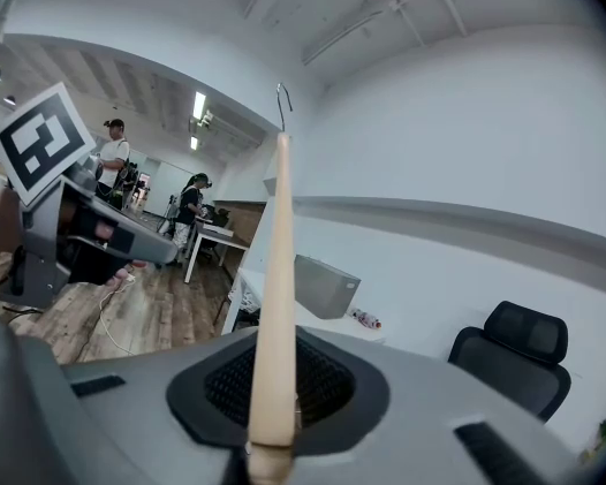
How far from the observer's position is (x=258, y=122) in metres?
1.64

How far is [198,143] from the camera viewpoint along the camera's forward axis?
15.465ft

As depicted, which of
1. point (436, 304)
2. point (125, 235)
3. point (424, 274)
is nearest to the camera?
point (125, 235)

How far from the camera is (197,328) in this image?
1.28 metres

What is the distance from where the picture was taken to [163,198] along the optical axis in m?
4.95

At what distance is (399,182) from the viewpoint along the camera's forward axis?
0.89 metres

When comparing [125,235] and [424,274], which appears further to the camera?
[424,274]

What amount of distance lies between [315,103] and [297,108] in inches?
12.34

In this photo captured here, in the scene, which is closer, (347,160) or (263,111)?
(347,160)

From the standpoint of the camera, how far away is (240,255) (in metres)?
2.78

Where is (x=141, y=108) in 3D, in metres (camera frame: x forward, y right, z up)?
(3.389, -5.272, 4.562)

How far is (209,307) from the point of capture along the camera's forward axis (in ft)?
5.62

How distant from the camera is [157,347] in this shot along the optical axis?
86.6 centimetres

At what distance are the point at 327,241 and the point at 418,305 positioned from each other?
2.617 feet

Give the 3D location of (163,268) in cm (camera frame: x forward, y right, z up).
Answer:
(203.1, -202.2, -40.0)

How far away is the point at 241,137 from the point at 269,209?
9.138ft

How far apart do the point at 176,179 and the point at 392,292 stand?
7021 mm

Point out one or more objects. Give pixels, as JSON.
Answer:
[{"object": "hanger", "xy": [278, 295]}]
